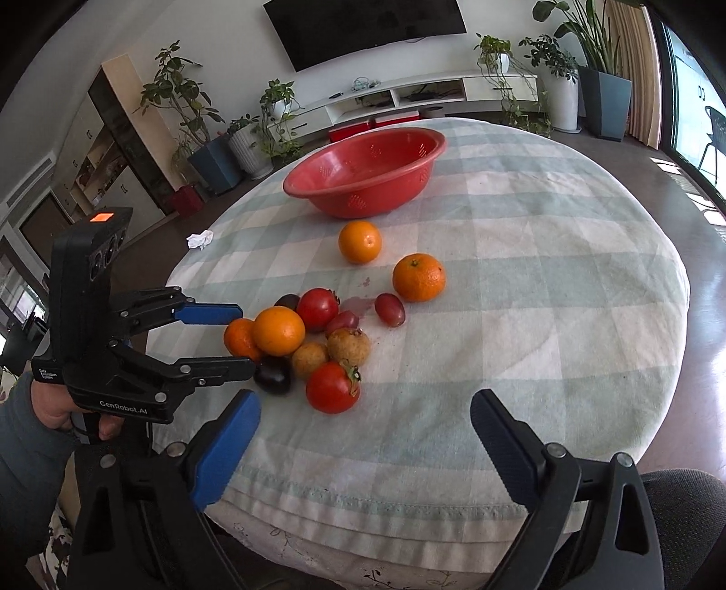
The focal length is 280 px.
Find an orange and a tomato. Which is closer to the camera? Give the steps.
Orange: pixel (419, 275), depth ~ 18.5 cm
Tomato: pixel (334, 385), depth ~ 15.5 cm
Depths: 15.5 < 18.5
Closer to the camera: tomato
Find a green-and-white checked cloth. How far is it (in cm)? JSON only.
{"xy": [561, 310], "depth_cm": 16.0}
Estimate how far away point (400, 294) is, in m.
0.200
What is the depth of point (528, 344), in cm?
15.5
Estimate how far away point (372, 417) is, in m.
0.161
